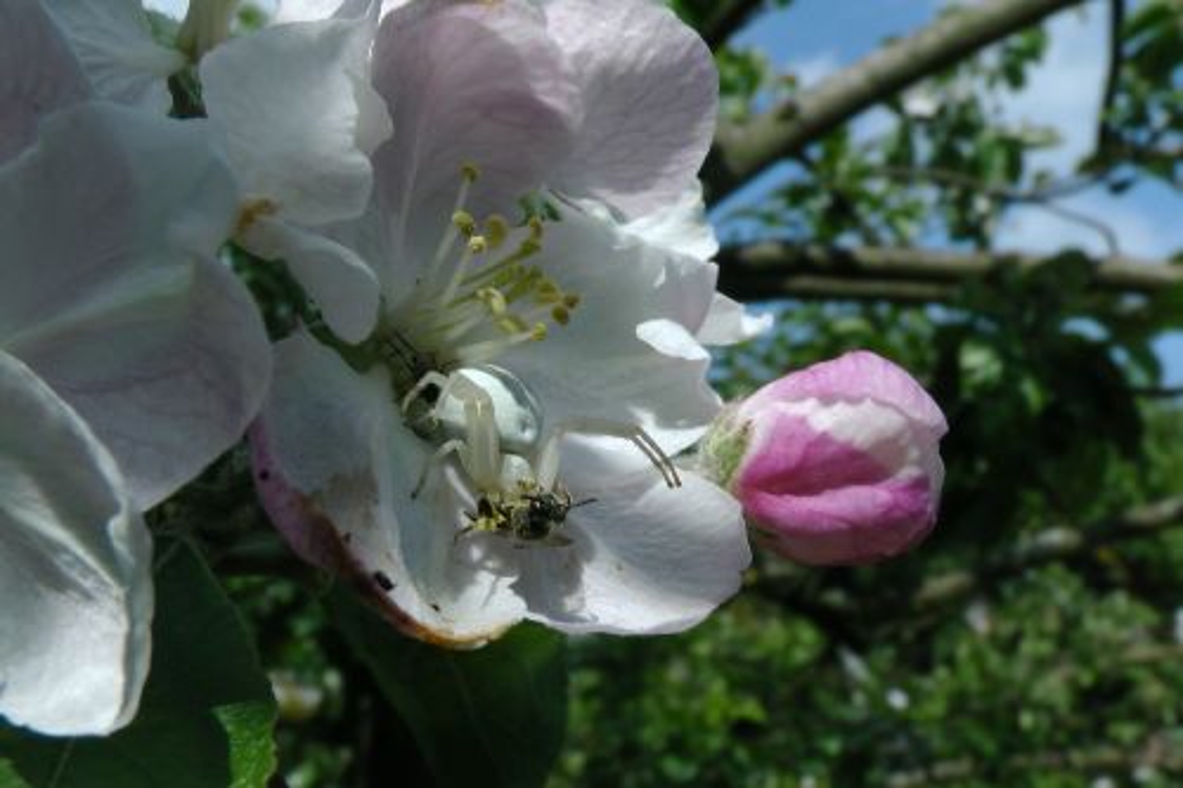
> The white crab spider at (509, 446) from the pink-tinged petal at (372, 502), distance?
0.010 m
> How much is the width of the pink flower bud at (834, 460)?
0.012 m
